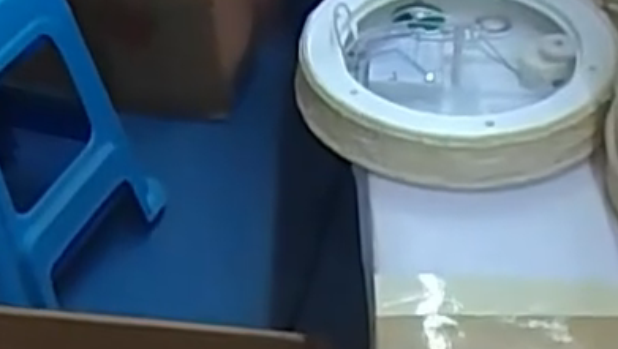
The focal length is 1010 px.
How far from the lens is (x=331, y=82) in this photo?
25.59 inches

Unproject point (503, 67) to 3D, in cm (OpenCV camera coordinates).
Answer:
(13.3, -7.4, 68.9)

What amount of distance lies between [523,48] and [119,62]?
139.1cm

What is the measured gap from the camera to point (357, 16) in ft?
2.332

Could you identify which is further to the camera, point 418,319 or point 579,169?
point 579,169

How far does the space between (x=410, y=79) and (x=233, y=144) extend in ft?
4.450

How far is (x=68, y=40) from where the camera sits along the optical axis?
1483mm

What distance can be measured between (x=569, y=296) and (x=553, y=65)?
178mm

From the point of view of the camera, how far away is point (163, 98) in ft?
6.607

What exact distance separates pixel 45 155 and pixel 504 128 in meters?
1.496

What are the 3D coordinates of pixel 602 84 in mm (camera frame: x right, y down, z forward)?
(181, -56, 620)

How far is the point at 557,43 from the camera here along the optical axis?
0.666 metres

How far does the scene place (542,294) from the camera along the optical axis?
1.808ft

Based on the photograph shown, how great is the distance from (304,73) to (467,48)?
11.9 cm

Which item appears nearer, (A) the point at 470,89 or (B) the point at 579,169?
(B) the point at 579,169

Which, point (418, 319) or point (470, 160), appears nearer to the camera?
point (418, 319)

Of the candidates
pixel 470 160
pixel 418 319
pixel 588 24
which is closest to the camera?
pixel 418 319

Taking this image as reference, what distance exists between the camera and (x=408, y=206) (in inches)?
24.38

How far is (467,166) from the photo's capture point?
1.978 ft

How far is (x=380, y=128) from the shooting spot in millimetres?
616

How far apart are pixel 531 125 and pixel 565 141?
21mm

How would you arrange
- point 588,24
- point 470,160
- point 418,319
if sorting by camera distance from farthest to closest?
point 588,24, point 470,160, point 418,319

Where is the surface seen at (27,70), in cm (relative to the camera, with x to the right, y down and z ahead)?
(-45.8, -17.0, 161.9)
